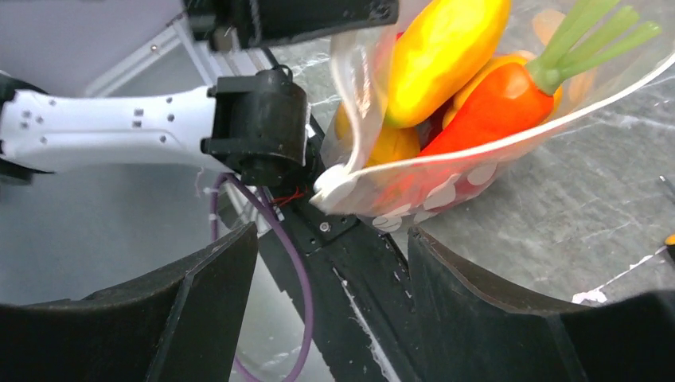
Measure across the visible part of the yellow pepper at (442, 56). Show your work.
True size ≈ 5.3 cm
Edges: (410, 25), (467, 81)
Size in the image = sqrt((467 - 410)^2 + (81 - 25)^2) = 80 px
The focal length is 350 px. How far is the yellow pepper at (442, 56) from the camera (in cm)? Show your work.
Distance = focal length * true size / size in the image = 350 * 5.3 / 80 = 23.2 cm
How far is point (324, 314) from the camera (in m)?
0.355
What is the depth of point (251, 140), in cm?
26.3
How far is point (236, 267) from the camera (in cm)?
12.0
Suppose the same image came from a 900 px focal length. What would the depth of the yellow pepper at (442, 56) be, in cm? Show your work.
Distance = focal length * true size / size in the image = 900 * 5.3 / 80 = 59.6 cm
